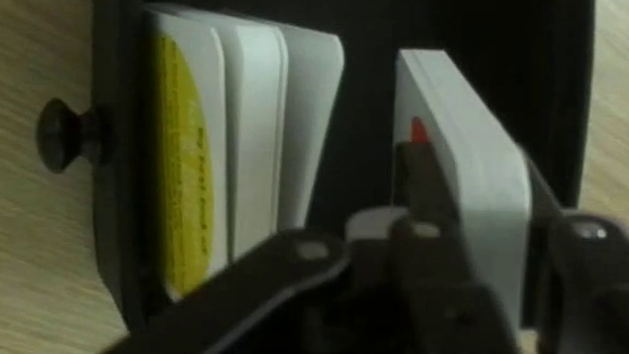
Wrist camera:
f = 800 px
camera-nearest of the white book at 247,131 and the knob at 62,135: white book
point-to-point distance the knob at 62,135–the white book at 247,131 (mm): 72
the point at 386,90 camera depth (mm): 319
